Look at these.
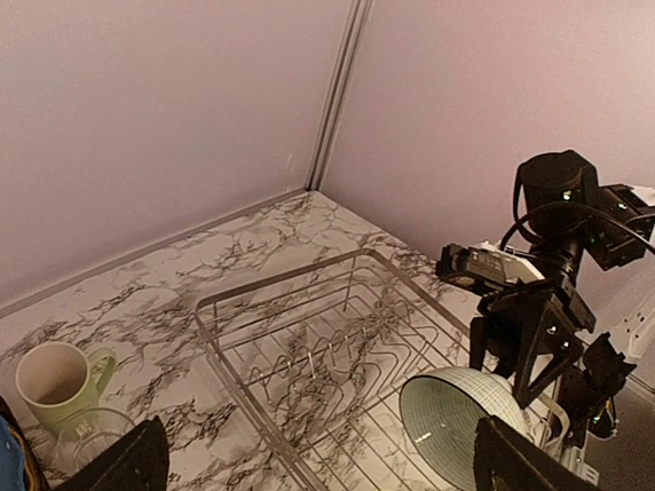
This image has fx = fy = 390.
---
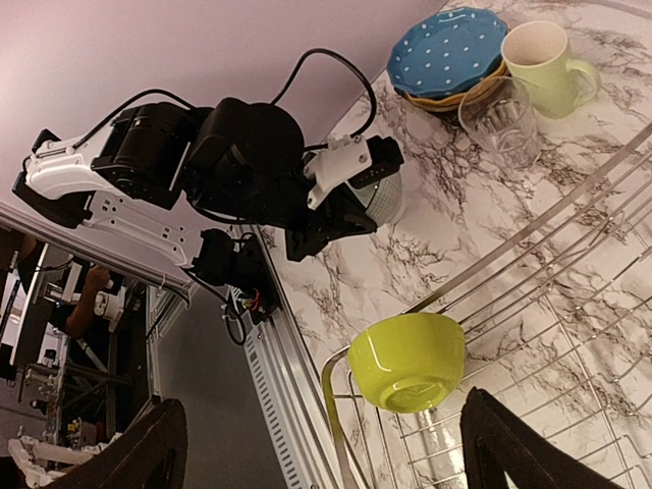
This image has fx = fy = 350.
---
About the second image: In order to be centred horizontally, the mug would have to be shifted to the left.
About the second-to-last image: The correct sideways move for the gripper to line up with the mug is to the left.
